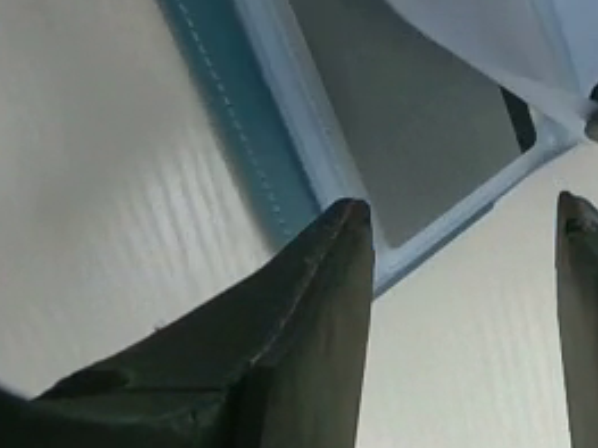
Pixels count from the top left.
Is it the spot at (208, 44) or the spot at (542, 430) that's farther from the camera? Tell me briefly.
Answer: The spot at (542, 430), by depth.
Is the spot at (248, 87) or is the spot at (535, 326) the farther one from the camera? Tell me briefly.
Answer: The more distant is the spot at (535, 326).
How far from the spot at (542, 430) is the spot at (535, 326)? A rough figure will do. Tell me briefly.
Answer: It's about 3 cm.
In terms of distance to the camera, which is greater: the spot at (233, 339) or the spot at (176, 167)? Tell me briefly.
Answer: My answer is the spot at (176, 167).
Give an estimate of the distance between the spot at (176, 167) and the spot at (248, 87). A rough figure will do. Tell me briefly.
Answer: approx 2 cm
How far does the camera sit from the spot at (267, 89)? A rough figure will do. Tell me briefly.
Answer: The spot at (267, 89) sits about 20 cm away.
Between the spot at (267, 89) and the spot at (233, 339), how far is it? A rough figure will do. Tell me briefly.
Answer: About 11 cm, straight-line.
